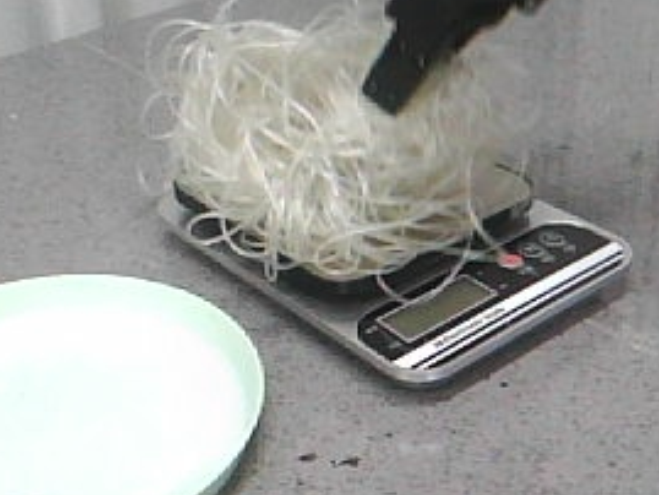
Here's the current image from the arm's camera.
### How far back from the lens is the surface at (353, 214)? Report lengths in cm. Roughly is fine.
approximately 51 centimeters

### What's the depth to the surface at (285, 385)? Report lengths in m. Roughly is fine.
approximately 0.51 meters

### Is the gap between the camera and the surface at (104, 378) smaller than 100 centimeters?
yes

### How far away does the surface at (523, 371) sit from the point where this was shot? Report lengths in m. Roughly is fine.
approximately 0.51 meters

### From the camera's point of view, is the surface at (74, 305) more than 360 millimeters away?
yes

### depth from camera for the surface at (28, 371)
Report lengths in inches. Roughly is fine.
approximately 20 inches

